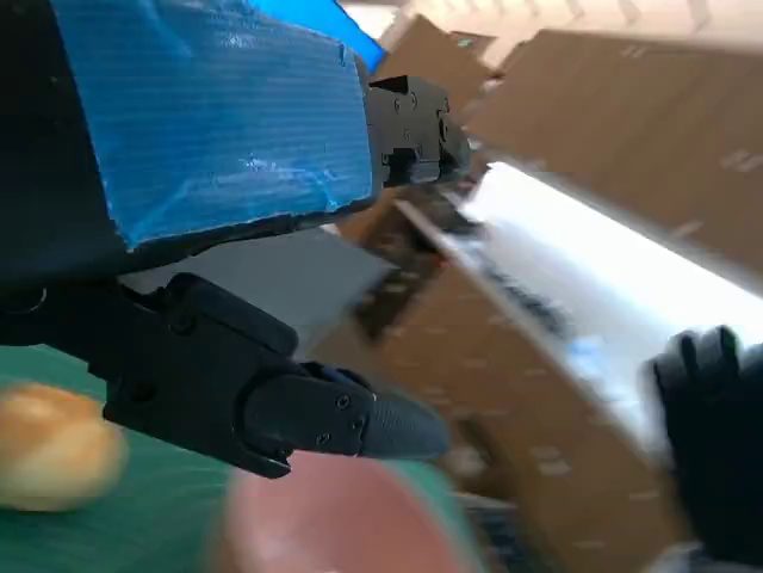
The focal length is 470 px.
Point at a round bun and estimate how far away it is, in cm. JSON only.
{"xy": [54, 448], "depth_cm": 26.1}
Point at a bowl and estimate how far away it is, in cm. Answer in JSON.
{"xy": [346, 525], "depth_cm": 38.7}
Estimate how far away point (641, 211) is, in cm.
215.9
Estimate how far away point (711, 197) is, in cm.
195.7
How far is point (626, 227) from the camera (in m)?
2.215
